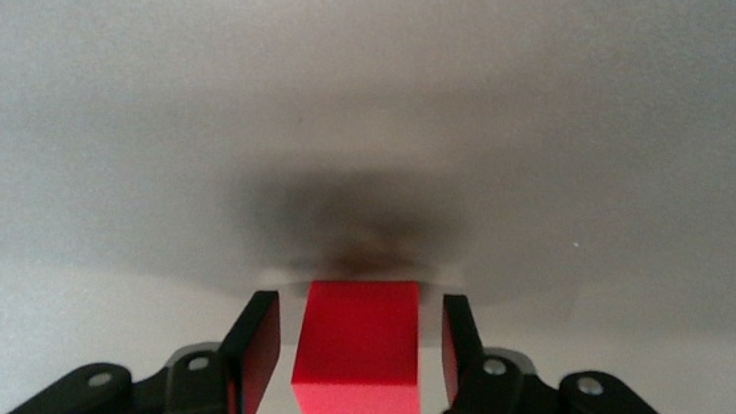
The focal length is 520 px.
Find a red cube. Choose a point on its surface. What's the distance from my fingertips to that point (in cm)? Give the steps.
Where the fingertips would meet: pixel (359, 341), depth ≈ 16.4 cm
Red cube: pixel (360, 357), depth ≈ 13.4 cm
Forward = object depth − fingertip depth = 13.4 − 16.4 = -3.0 cm
Right of the fingertips ≈ 0.2 cm
Down from the fingertips ≈ -0.7 cm
Straight-line distance = √(forward² + right² + down²) = √((-3.0)² + 0.2² + (-0.7)²) = 3.1 cm
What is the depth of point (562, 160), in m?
0.125
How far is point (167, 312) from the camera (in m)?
0.170
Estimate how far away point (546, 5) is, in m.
0.101
